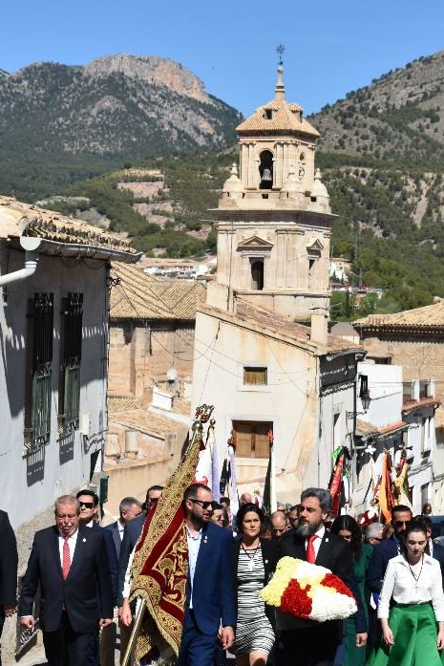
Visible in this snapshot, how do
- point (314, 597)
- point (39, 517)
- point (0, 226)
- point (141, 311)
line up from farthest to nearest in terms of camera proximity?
1. point (141, 311)
2. point (39, 517)
3. point (0, 226)
4. point (314, 597)

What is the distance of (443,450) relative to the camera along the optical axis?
57984 millimetres

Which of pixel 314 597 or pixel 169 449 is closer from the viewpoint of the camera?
pixel 314 597

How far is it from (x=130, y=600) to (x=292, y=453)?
1210 inches

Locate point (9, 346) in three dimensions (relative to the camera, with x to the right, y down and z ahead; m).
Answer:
(-2.21, 0.14, 15.13)

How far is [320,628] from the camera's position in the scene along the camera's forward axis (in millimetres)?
9255

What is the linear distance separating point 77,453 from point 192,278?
2273 inches

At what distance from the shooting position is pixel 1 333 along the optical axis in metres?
14.7

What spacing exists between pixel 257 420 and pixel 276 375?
141 cm

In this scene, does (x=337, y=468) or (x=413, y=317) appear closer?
(x=337, y=468)

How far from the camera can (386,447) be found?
47.5 meters

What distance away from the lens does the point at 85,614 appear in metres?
9.97

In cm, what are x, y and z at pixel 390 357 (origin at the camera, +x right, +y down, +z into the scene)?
(708, 105, 6109)

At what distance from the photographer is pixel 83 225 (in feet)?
60.3

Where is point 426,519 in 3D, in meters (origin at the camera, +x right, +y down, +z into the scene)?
(1.91, 1.74, 13.57)

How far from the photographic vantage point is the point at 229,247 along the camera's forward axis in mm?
64918

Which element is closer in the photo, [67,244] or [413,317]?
[67,244]

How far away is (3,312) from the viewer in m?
14.8

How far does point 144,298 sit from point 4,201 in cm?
3864

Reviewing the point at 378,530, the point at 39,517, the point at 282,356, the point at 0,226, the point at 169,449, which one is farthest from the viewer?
the point at 282,356

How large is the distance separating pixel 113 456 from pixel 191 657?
2022 cm

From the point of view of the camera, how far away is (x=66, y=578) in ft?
32.7

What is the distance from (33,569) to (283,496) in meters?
29.8
